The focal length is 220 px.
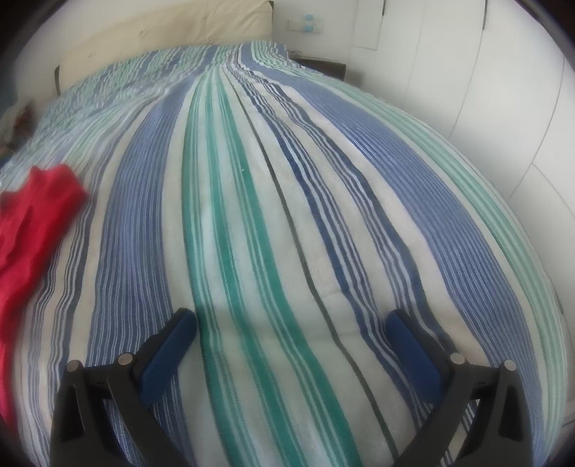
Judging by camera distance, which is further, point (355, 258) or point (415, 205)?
point (415, 205)

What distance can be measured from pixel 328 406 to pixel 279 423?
0.066ft

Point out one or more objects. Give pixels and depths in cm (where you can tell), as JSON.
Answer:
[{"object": "cream headboard", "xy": [160, 34]}, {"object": "bedspread", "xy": [287, 178], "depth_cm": 14.2}]

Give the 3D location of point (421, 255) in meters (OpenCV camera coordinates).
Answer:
(0.075, 0.012, 0.109)

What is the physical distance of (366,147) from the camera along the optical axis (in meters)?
0.168

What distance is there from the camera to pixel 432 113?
764 millimetres

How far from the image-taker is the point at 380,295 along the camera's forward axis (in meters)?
0.096

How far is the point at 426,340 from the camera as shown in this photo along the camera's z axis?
2.56 inches

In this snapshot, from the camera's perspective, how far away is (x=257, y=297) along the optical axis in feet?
0.312

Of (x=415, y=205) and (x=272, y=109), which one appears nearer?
(x=415, y=205)

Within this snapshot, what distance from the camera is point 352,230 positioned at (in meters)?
0.119

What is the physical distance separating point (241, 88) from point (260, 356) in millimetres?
351

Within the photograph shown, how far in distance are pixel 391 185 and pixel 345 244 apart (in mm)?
65

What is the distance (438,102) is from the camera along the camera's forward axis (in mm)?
704

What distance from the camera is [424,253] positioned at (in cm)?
11.0

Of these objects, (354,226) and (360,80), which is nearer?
(354,226)

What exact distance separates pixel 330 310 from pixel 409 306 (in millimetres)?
40

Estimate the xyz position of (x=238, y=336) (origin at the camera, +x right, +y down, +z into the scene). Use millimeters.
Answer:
(-21, 42, 84)
